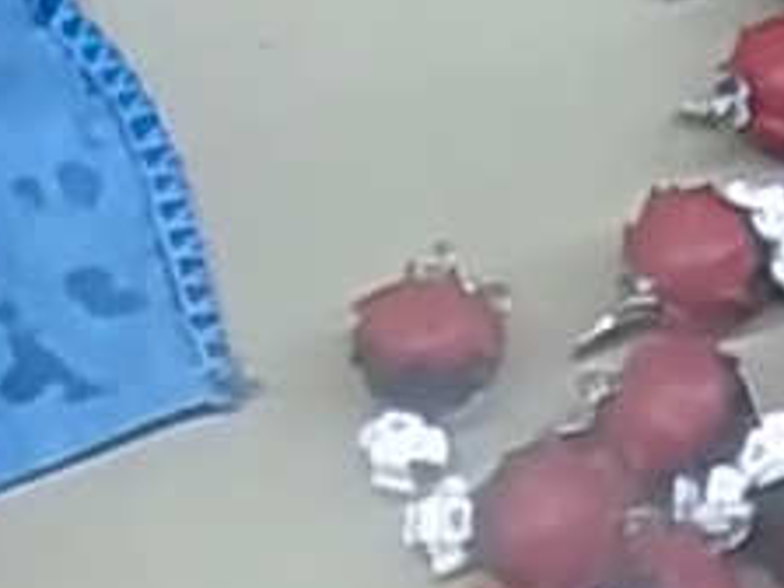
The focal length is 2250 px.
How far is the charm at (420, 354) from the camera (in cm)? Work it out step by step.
Endpoints: (487, 278), (376, 486)
Real span ≈ 3.3 cm
Span in the image = √((487 − 376)² + (486 − 278)²) = 236 px
Depth = focal length × real span / span in the image = 2250 × 3.3 / 236 = 31.5 cm
